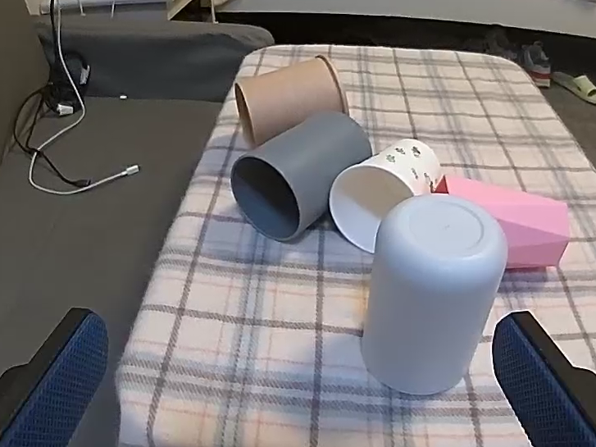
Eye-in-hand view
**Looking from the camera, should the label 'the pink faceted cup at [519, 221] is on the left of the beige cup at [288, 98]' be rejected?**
Yes

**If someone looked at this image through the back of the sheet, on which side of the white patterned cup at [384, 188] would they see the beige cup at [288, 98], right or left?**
Right

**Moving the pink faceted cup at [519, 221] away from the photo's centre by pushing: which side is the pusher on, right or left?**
Left

